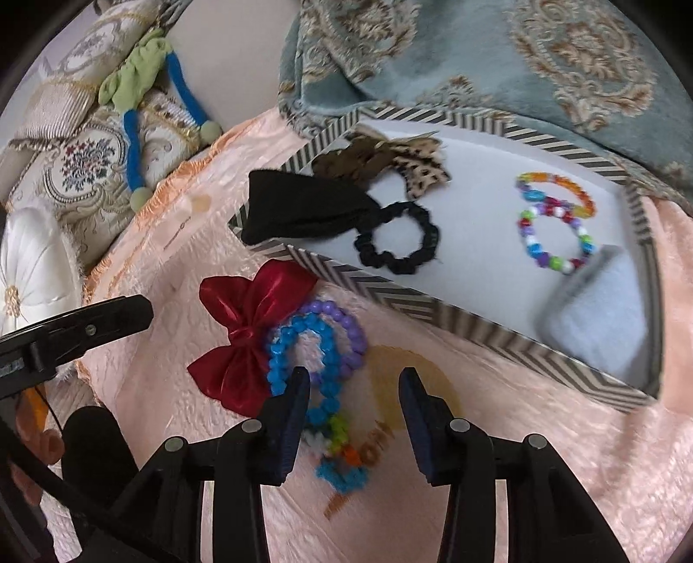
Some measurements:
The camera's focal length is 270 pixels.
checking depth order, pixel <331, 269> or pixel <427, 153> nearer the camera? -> Closer: pixel <331, 269>
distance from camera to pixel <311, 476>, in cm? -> About 12.4 cm from the camera.
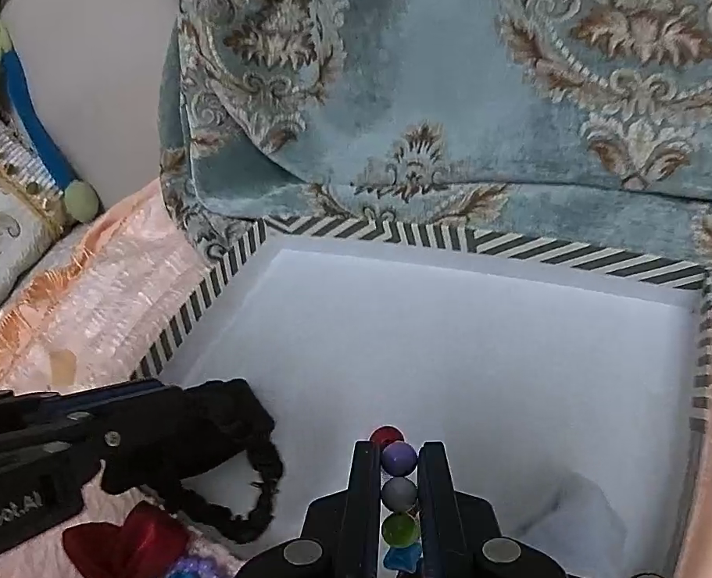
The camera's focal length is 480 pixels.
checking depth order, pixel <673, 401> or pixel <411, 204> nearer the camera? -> Closer: pixel <673, 401>
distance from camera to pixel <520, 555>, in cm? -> About 6.7 cm from the camera.
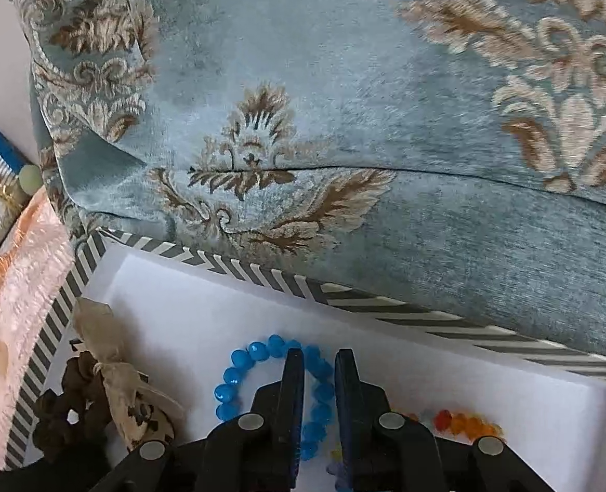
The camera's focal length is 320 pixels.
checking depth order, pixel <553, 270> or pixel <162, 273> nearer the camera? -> Closer: pixel <553, 270>
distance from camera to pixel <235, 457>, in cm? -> About 6.0 cm from the camera.
